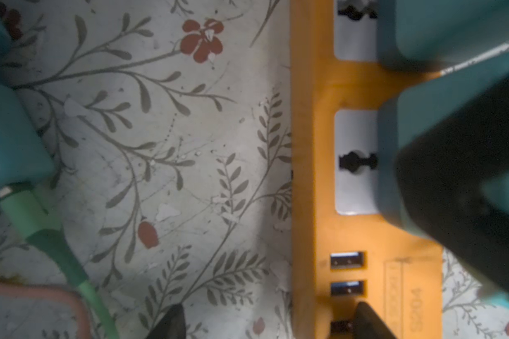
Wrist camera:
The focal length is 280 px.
### Estimate the sideways and vertical offset of the orange power strip at (312,93) from the gripper's line of sight. A rough figure will do.
Right by 15 mm / up by 65 mm.

### Along the direction of approach, how far does the orange power strip at (312,93) lie ahead of the tips? A rough figure will do.
About 29 mm.

